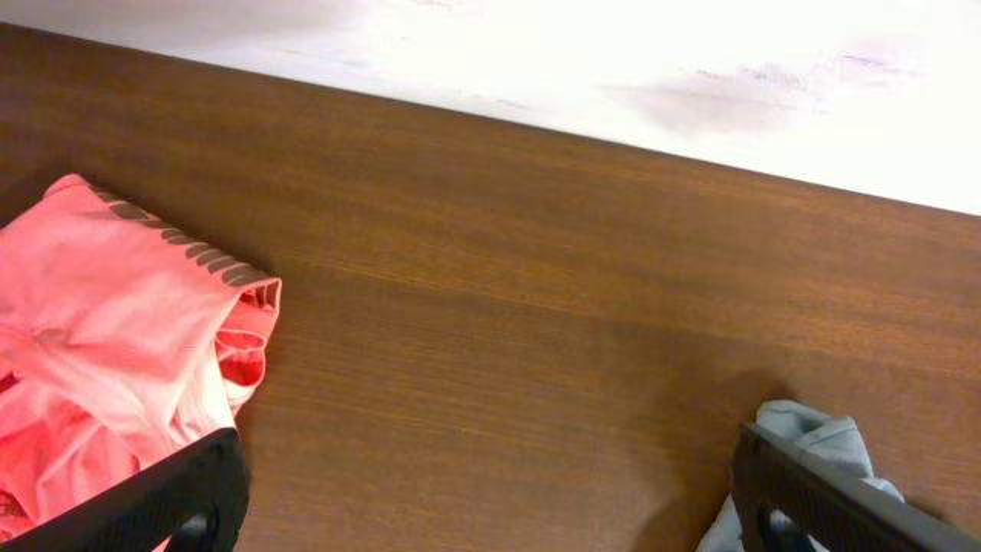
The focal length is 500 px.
The salmon-pink cloth garment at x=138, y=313: how far in front of the fingers, along the direction the hand points, in cm? about 18.6 cm
How far should the hand move laterally to line up with the salmon-pink cloth garment, in cm? left: 21.3 cm
